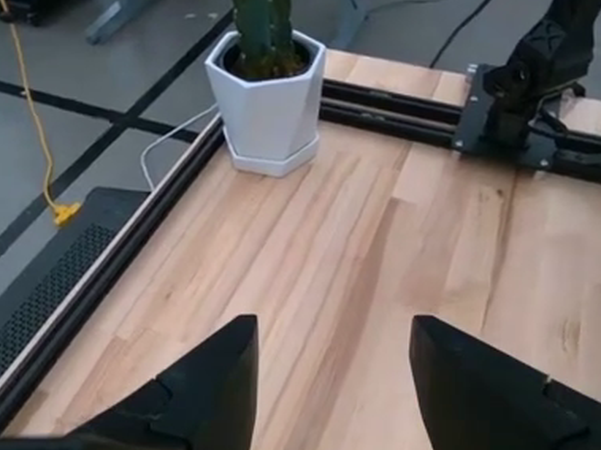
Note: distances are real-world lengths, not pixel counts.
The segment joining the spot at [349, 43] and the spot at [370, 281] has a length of 208 cm.
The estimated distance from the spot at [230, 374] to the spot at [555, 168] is 69 cm.
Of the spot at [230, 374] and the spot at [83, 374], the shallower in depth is the spot at [230, 374].
